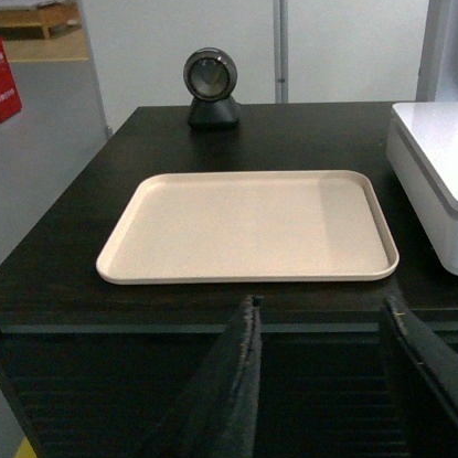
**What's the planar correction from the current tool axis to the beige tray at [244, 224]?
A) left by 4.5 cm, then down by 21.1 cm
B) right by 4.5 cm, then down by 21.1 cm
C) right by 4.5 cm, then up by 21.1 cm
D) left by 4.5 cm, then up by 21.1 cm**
A

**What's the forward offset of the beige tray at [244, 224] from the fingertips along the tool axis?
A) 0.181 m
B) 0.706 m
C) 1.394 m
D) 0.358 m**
D

